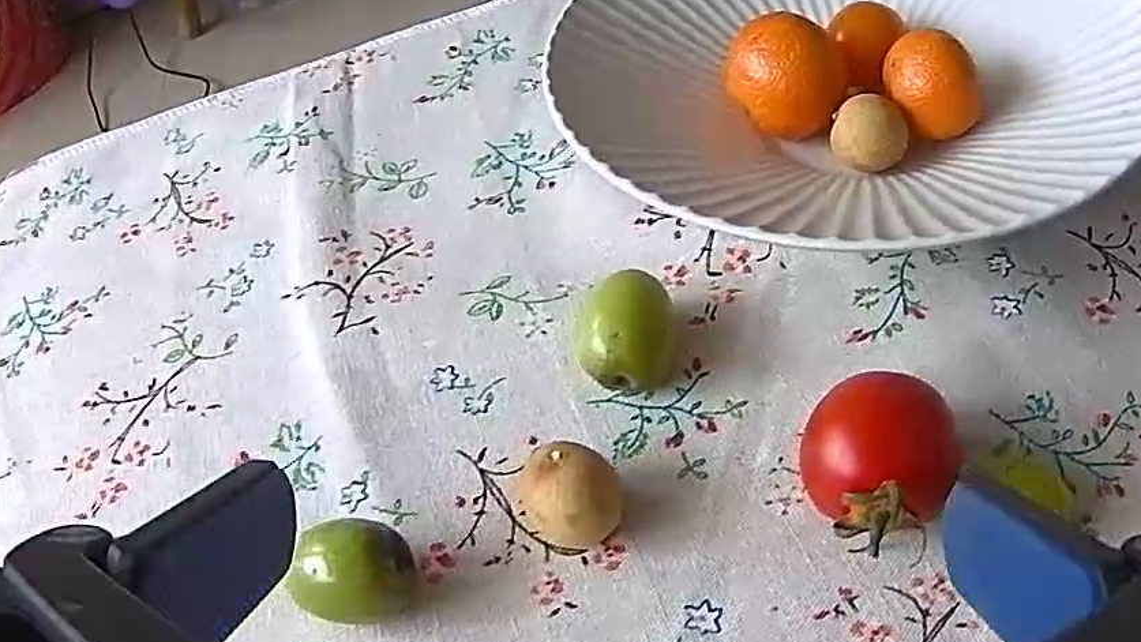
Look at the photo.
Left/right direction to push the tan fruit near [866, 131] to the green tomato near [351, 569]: left.
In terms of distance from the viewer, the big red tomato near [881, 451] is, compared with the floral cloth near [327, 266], closer.
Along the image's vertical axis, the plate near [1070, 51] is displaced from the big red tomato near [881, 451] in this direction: up.
